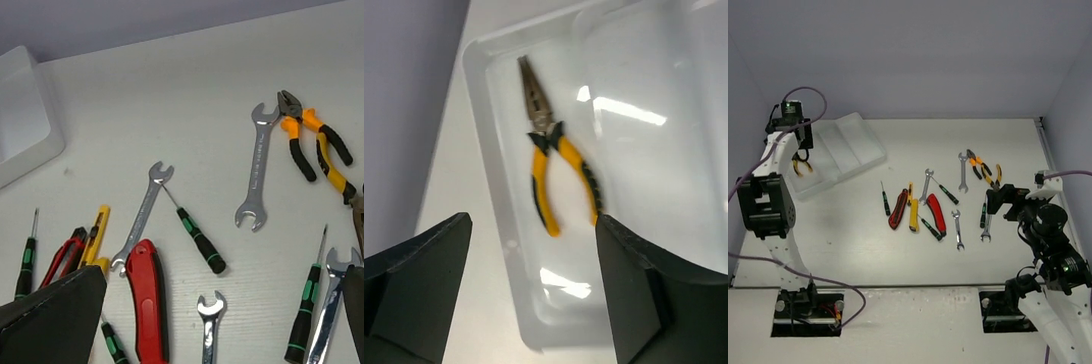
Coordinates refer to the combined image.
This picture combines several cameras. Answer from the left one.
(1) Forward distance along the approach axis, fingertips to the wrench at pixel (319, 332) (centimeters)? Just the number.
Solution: 8.1
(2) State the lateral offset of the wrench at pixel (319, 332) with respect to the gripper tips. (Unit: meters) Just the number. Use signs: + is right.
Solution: 0.090
